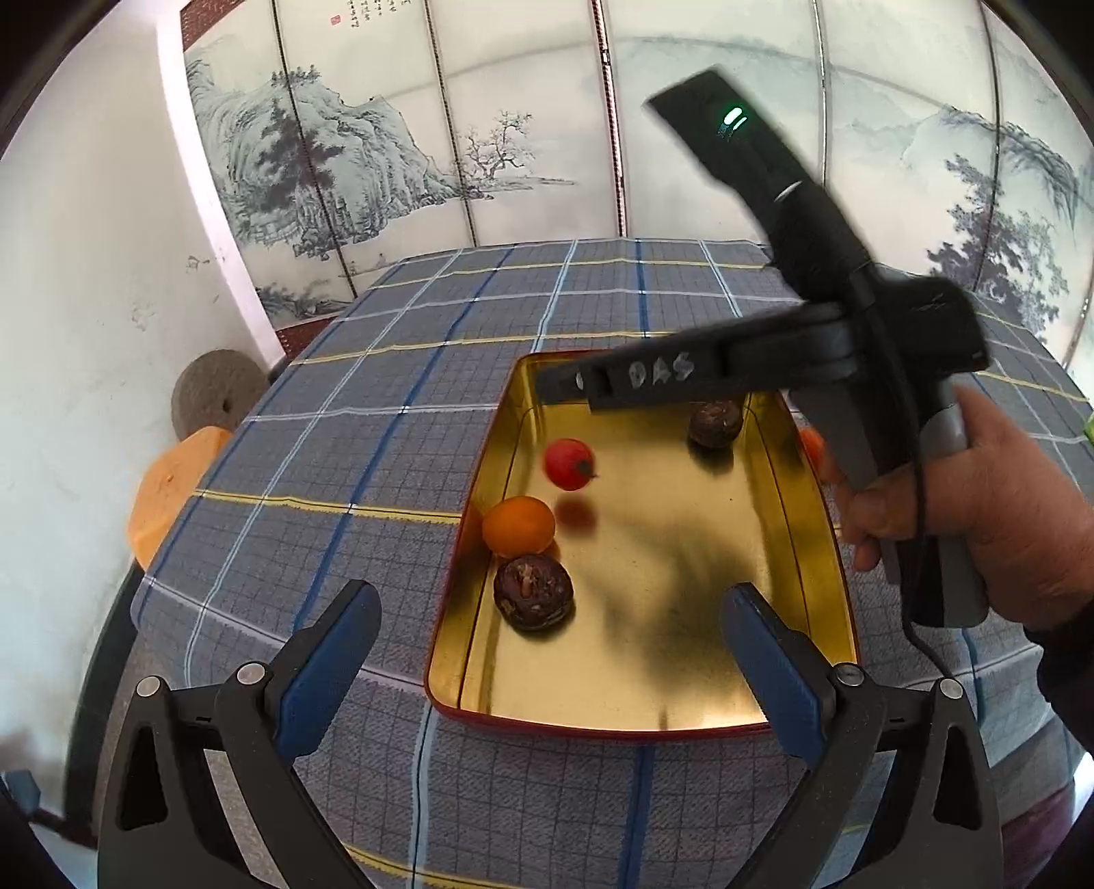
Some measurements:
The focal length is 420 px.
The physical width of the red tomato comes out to 3 cm.
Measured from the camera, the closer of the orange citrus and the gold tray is the gold tray.
